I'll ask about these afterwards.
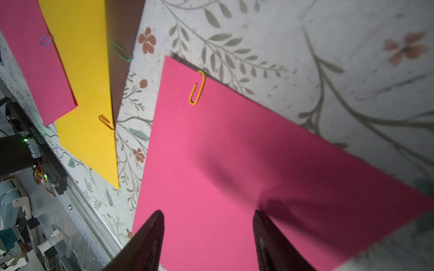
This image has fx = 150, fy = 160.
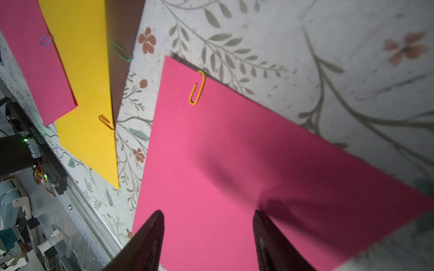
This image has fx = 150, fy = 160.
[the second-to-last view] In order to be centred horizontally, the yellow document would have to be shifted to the right.
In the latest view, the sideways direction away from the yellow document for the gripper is right.
